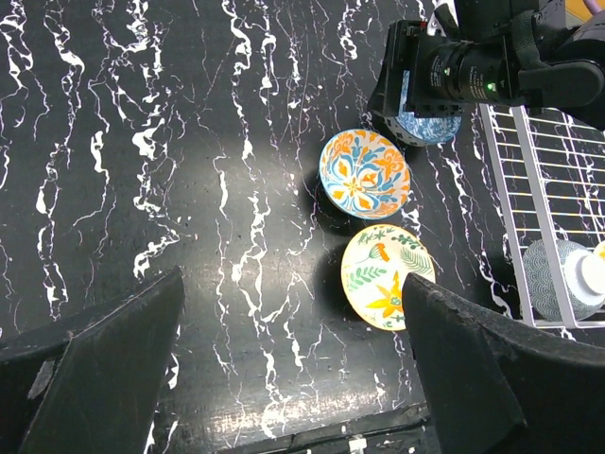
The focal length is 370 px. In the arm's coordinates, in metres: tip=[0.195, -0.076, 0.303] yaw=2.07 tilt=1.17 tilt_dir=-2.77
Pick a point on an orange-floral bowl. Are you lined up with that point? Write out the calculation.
Orange-floral bowl: at (364, 172)
Spot straight below the gripper: (220, 315)
Gap right in the picture ≈ 0.180 m
Gap up in the picture ≈ 0.194 m
Picture right, in the arm's axes = (cos(yaw), sin(yaw)) = (cos(2.07), sin(2.07)) = (-0.479, 0.878)
Picture up, in the arm's axes = (-sin(yaw), cos(yaw)) = (-0.878, -0.479)
Move = gap right * picture right + gap up * picture up = 0.180 * (-0.479, 0.878) + 0.194 * (-0.878, -0.479) = (-0.257, 0.065) m
Target = tip + move = (0.195, -0.076) + (-0.257, 0.065) = (-0.062, -0.011) m
Distance to move = sqrt((-0.257)^2 + 0.065^2) = 0.265 m
Lined up (within 0.02 m)? 0.265 >= 0.02, so no
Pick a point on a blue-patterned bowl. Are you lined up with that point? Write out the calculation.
Blue-patterned bowl: at (414, 131)
Spot straight below the gripper: (220, 315)
Gap right in the picture ≈ 0.239 m
Gap up in the picture ≈ 0.246 m
Picture right, in the arm's axes = (cos(yaw), sin(yaw)) = (cos(2.07), sin(2.07)) = (-0.479, 0.878)
Picture up, in the arm's axes = (-sin(yaw), cos(yaw)) = (-0.878, -0.479)
Move = gap right * picture right + gap up * picture up = 0.239 * (-0.479, 0.878) + 0.246 * (-0.878, -0.479) = (-0.330, 0.092) m
Target = tip + move = (0.195, -0.076) + (-0.330, 0.092) = (-0.135, 0.016) m
Distance to move = sqrt((-0.330)^2 + 0.092^2) = 0.343 m
Lined up (within 0.02 m)? 0.343 >= 0.02, so no
